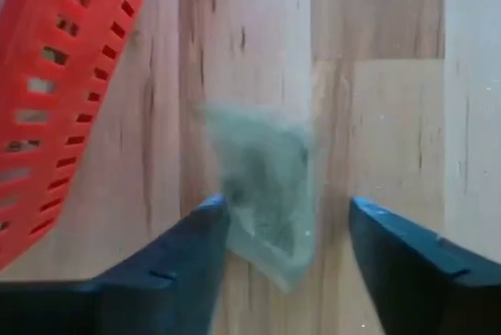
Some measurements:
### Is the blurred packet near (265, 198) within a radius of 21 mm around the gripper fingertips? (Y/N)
Y

